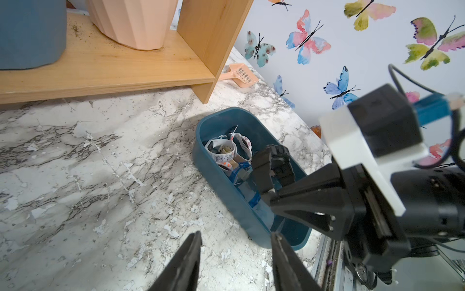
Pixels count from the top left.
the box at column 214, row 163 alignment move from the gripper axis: 2.9cm left and 3.7cm down.
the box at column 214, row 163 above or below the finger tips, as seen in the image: Above.
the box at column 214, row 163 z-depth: 23.4cm.
